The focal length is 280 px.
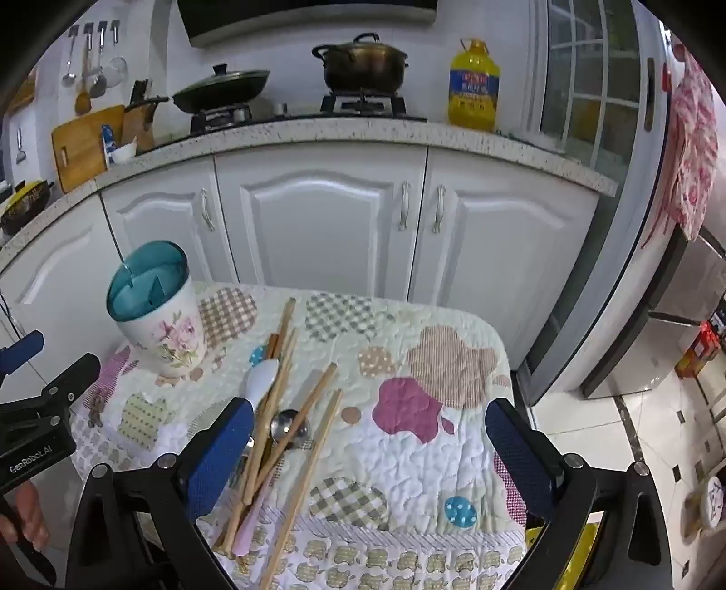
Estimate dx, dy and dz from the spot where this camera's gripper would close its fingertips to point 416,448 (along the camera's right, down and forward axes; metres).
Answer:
(0.049, 0.088, 0.125)

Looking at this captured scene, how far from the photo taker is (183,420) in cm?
25.6

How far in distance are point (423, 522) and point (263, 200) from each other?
608mm

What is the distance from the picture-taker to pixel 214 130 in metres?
0.466

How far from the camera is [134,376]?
290 millimetres

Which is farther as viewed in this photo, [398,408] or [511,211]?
[511,211]

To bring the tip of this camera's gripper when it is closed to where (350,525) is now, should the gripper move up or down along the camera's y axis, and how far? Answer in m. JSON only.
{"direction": "down", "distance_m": 0.139}

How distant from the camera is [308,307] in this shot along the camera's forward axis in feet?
1.320

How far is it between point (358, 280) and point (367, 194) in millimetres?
214

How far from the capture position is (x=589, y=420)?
0.779 metres

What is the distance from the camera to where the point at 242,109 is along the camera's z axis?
59.3 cm

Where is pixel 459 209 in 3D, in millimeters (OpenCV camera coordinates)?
(194, -232, 522)

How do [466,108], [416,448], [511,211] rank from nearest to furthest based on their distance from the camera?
1. [416,448]
2. [511,211]
3. [466,108]

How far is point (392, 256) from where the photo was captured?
0.613 metres

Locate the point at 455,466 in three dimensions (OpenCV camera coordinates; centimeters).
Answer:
(8.8, 14.1, 23.9)

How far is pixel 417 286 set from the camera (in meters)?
0.667

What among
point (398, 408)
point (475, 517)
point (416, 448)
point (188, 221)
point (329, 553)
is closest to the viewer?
point (329, 553)

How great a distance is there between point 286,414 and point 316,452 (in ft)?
0.157

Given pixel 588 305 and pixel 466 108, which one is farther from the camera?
pixel 466 108

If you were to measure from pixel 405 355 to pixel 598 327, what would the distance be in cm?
63.5

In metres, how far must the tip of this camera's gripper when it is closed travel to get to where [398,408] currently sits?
0.174

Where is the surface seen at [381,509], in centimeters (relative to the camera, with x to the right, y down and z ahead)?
(1.4, 16.6, 20.9)

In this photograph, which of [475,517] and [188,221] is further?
[188,221]

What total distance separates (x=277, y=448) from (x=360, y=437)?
82 mm

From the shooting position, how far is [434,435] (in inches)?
10.42

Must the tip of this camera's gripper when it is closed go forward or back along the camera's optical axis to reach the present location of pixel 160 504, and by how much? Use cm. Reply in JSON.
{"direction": "back", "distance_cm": 8.5}

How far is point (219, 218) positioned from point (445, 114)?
0.830m
